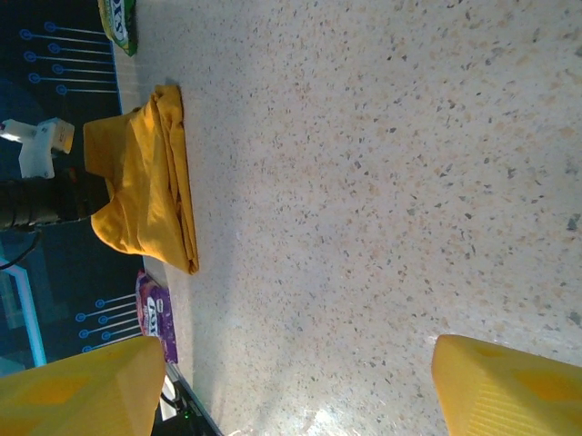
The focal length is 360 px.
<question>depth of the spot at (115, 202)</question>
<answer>48.4cm.</answer>
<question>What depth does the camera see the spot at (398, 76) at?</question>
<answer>15.8cm.</answer>
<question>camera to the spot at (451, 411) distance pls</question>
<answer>8.3cm.</answer>
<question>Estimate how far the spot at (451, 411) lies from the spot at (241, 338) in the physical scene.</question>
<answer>29.6cm.</answer>
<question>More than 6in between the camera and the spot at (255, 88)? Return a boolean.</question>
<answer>True</answer>
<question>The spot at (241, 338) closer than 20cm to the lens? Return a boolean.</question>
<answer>False</answer>
